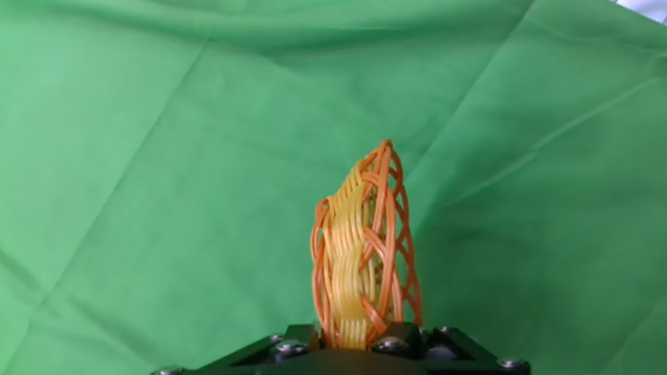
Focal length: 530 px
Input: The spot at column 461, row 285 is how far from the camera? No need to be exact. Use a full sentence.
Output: The estimated depth of the spot at column 461, row 285 from the camera is 36 cm.
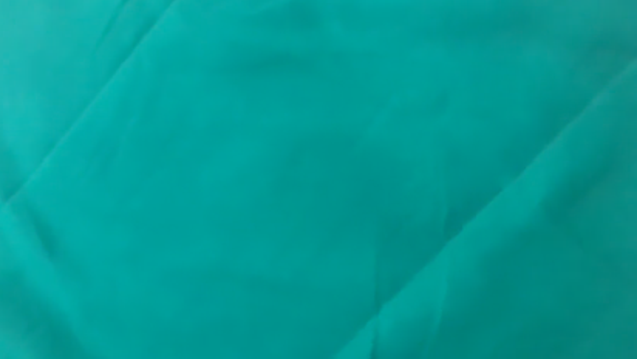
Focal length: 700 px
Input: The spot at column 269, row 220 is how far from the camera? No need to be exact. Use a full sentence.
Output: The estimated depth of the spot at column 269, row 220 from the camera is 35 cm.
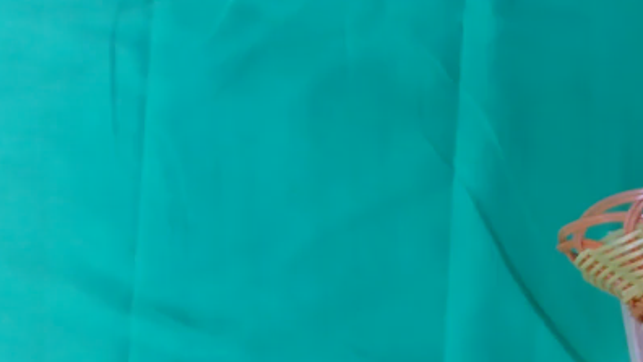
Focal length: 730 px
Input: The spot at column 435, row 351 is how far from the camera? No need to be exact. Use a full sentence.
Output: The estimated depth of the spot at column 435, row 351 from the camera is 42 cm.
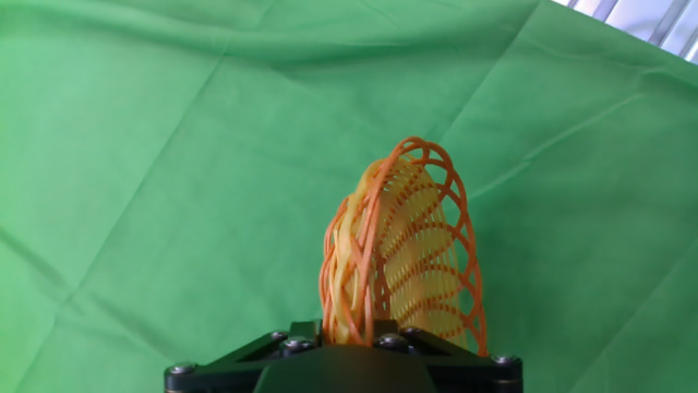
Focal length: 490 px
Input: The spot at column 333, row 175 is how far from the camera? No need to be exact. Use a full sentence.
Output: The estimated depth of the spot at column 333, row 175 from the camera is 38 cm.
